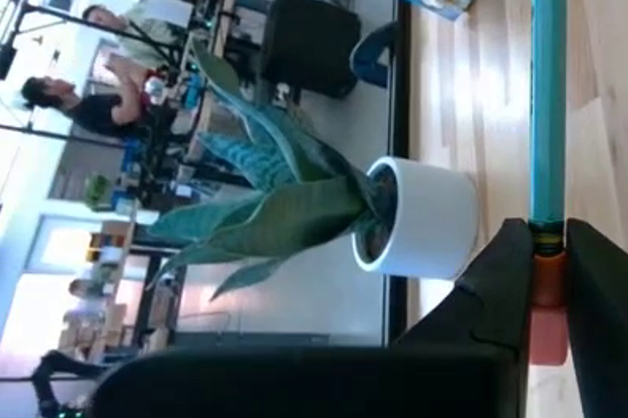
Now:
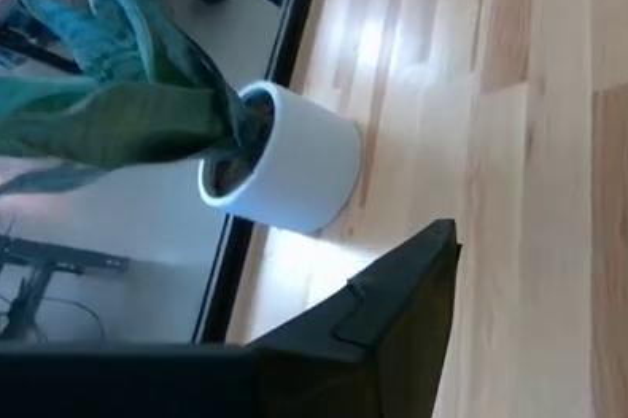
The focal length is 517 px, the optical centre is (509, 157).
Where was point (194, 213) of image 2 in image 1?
[369, 284]
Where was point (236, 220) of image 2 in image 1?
[392, 280]
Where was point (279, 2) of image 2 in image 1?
[385, 84]
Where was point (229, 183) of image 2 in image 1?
[378, 248]
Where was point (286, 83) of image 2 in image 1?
[405, 152]
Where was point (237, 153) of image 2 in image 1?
[377, 221]
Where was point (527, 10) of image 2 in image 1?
[584, 31]
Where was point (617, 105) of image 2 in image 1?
out of view
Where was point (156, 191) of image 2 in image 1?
[335, 271]
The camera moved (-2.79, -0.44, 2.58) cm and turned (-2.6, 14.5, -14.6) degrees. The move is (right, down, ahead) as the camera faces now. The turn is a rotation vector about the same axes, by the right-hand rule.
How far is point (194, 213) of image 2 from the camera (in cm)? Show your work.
Match in image 1: (369, 284)
Lens distortion: small
Corrected for the turn = (369, 284) rotated by (2.6, -14.5, 14.6) degrees = (189, 212)
Disparity in x = 189 - 194 = -5 px, too small to triangulate
Depth ≈ 215.1 cm
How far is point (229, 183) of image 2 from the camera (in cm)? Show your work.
Match in image 1: (378, 248)
Lens distortion: small
Corrected for the turn = (378, 248) rotated by (2.6, -14.5, 14.6) degrees = (210, 175)
Disparity in x = 210 - 229 = -19 px
Pixels from centre = 210 - 509 = -299 px
Depth = (focal length · move right - pixels from centre · move ahead) / disparity = (517 · (-2.79) - (-299) · 2.58) / (-19) = (-1442.43 - (-771.42)) / (-19) = -671.01 / (-19) = 35.3 cm
